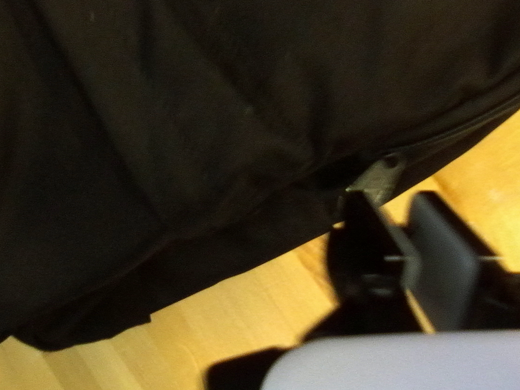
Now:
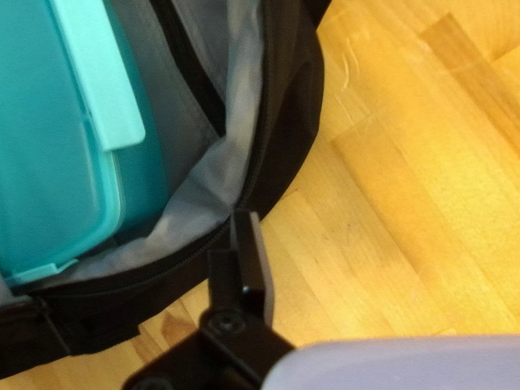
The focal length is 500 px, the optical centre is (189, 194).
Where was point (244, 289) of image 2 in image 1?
on the gripper
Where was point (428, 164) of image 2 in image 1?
out of view
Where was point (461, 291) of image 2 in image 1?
out of view
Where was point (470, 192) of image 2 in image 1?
out of view
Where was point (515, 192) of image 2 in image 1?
out of view
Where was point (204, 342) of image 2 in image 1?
on the gripper
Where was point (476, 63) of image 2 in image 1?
out of view
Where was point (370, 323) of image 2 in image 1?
out of view
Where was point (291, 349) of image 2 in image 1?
on the gripper
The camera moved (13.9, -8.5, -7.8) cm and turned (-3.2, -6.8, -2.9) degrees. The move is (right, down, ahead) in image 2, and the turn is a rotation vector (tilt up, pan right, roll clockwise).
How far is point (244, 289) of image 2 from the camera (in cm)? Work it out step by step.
Same point in image 1: it moves with the camera, so can't triangulate
Estimated depth ≈ 11.1 cm
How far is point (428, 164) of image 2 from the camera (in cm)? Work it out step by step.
Same point in image 1: out of view, so can't triangulate
Estimated depth ≈ 26.3 cm
